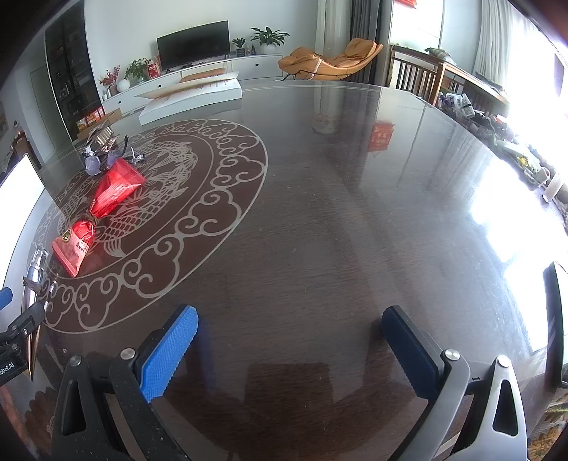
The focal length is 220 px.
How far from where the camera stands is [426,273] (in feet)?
0.43

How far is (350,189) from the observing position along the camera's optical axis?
185 millimetres

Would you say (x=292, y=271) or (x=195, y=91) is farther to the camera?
(x=195, y=91)

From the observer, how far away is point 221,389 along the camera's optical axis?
0.09 meters

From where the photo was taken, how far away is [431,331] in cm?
10.4

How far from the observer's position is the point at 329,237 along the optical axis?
152mm

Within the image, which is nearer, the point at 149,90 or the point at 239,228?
the point at 239,228

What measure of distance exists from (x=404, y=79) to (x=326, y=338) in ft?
8.68

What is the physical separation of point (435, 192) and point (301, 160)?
0.481 ft

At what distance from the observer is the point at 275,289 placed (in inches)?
5.07

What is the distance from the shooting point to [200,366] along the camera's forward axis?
98 millimetres

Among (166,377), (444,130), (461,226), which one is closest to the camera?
(166,377)

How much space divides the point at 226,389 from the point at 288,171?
0.594 ft

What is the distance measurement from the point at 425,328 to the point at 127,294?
0.20 meters

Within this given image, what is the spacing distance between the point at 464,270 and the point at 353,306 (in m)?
0.10

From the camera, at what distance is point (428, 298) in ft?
0.39

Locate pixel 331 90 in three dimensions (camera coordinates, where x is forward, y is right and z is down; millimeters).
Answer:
(401, 102, -307)

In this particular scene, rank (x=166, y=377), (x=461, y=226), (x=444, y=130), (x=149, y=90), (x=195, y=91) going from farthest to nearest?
(x=149, y=90)
(x=195, y=91)
(x=444, y=130)
(x=461, y=226)
(x=166, y=377)

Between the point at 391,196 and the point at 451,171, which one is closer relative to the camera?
the point at 391,196

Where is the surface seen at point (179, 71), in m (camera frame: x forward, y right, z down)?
(2.039, -1.351, -2.077)

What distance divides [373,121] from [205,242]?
0.986 feet

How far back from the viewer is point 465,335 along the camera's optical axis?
0.320 ft

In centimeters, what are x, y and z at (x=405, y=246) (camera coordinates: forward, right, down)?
(14.6, 9.1, 1.1)
